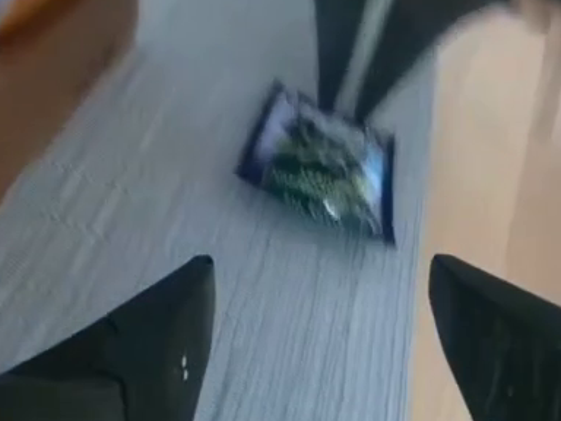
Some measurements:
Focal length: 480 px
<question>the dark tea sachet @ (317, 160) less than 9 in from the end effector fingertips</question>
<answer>Yes</answer>
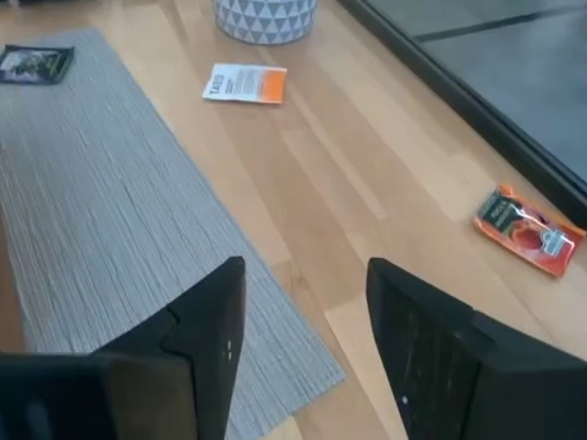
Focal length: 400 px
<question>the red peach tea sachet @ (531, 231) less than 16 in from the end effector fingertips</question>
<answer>Yes</answer>
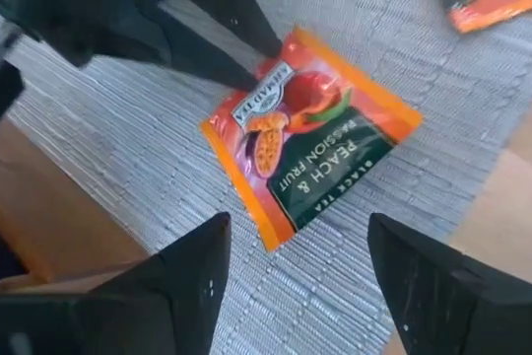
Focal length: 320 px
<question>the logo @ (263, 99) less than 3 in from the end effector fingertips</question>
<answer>Yes</answer>
